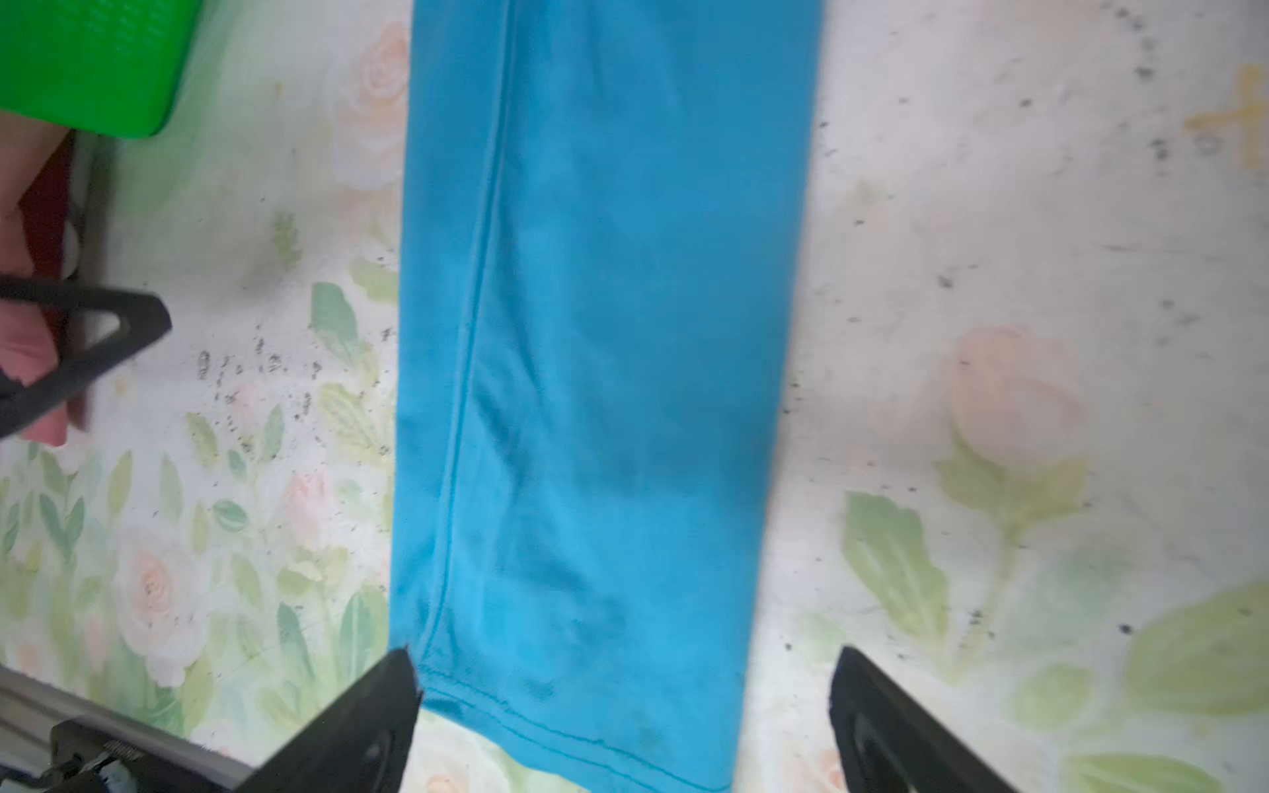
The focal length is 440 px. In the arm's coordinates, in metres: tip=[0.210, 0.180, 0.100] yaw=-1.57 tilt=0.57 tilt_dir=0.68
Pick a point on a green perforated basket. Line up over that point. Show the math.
Green perforated basket: at (90, 56)
Where the gripper would land: (699, 549)
Offset right in the image ≈ -0.340 m
Offset up in the image ≈ 0.239 m
Image right, in the arm's axes = (cos(yaw), sin(yaw)) = (cos(-1.57), sin(-1.57)) = (0.001, -1.000)
Image up, in the arm's axes = (-sin(yaw), cos(yaw)) = (1.000, 0.001)
Move = offset right × image right + offset up × image up = -0.340 × (0.001, -1.000) + 0.239 × (1.000, 0.001) = (0.239, 0.340) m
New position = tip + move = (0.210, 0.180) + (0.239, 0.340) = (0.449, 0.520) m
Distance to move = √(0.239² + 0.340²) = 0.416 m
Lined up before the move (within 0.02 m)? 0.416 ≥ 0.02, so no
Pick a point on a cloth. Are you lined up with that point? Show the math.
Cloth: at (610, 127)
Where the gripper would land: (699, 549)
Offset right in the image ≈ -0.037 m
Offset up in the image ≈ 0.158 m
Image right, in the arm's axes = (cos(yaw), sin(yaw)) = (cos(-1.57), sin(-1.57)) = (0.001, -1.000)
Image up, in the arm's axes = (-sin(yaw), cos(yaw)) = (1.000, 0.001)
Move = offset right × image right + offset up × image up = -0.037 × (0.001, -1.000) + 0.158 × (1.000, 0.001) = (0.158, 0.037) m
New position = tip + move = (0.210, 0.180) + (0.158, 0.037) = (0.368, 0.217) m
Distance to move = √(0.158² + 0.037²) = 0.162 m
Lined up (within 0.02 m)? 0.162 ≥ 0.02, so no
